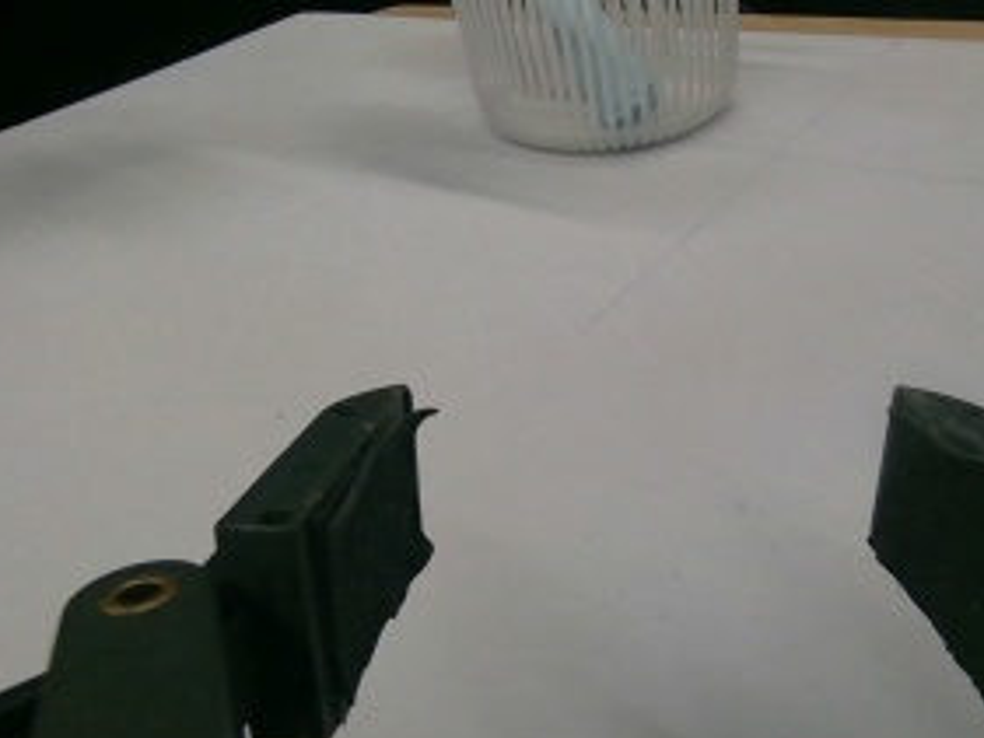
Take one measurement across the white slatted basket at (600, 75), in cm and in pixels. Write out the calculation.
Real size: about 11.5 cm
Edge pixels: (474, 75), (733, 75)
Size in pixels = 733 - 474 = 259 px
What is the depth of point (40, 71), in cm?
62.2
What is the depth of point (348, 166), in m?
0.367
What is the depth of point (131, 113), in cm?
48.9
